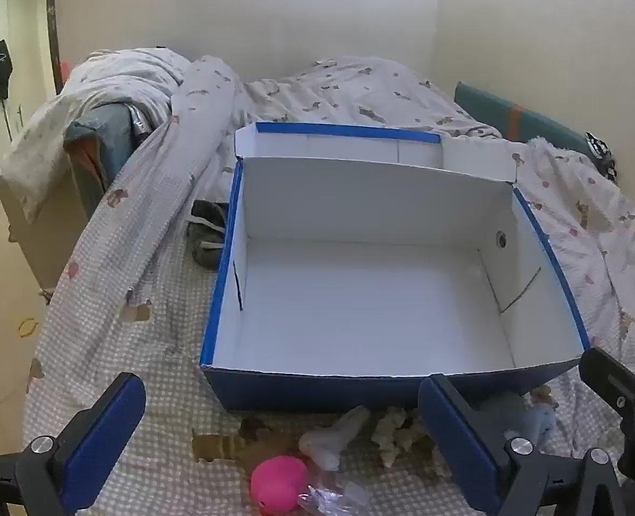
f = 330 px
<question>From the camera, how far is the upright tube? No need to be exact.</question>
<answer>not in the image</answer>
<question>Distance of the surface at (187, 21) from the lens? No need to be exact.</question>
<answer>1.22 meters</answer>
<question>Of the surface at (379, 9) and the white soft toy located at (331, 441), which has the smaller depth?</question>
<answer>the white soft toy located at (331, 441)</answer>
